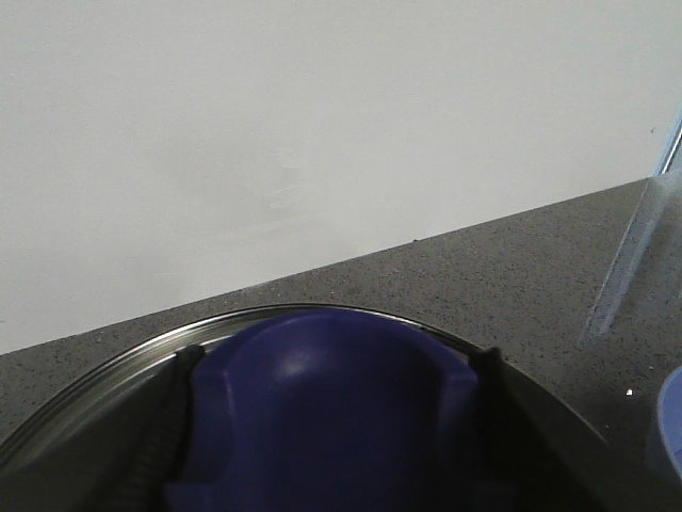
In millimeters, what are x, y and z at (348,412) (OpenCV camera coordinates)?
(1, 36, 107)

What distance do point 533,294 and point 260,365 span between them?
387mm

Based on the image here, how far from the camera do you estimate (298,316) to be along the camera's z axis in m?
0.113

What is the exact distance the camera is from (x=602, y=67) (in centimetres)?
49.4

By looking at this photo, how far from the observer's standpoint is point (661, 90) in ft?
1.849

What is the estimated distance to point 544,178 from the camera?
547 mm

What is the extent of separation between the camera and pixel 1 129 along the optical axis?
0.278 meters

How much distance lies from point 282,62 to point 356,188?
4.94 inches

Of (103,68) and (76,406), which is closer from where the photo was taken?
(76,406)

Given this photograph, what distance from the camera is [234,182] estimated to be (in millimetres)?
365

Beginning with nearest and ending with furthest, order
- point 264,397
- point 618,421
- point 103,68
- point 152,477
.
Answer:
point 152,477
point 264,397
point 103,68
point 618,421

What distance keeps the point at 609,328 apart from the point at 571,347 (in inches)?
1.79

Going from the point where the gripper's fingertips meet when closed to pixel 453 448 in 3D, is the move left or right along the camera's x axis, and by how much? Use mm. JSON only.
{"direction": "right", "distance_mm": 22}

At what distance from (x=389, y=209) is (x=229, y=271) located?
5.80 inches

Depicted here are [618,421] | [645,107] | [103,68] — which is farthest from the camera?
[645,107]

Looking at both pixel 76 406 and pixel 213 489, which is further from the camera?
pixel 76 406

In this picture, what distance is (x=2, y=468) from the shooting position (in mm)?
134

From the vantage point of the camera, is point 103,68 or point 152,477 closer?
point 152,477

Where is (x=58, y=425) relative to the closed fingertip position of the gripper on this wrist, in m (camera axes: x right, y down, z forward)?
(-0.079, 0.020, 0.032)

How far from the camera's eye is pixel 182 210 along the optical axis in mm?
357

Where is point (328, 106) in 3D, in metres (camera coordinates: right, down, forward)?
(-0.009, -0.091, 0.370)

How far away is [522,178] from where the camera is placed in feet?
1.737

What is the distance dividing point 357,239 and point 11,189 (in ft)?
0.850

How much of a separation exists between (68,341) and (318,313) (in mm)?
309

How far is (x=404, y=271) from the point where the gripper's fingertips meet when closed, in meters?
0.346

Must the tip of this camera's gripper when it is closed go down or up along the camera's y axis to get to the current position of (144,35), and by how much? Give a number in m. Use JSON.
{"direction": "up", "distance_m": 0.141}

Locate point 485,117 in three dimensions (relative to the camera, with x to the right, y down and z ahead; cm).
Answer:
(12.4, -10.1, 45.4)
